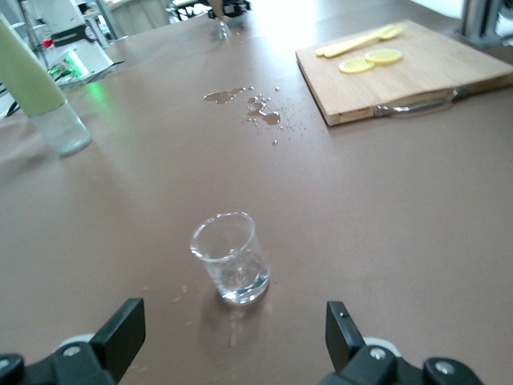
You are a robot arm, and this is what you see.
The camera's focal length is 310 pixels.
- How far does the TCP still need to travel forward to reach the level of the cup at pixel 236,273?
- 63 millimetres
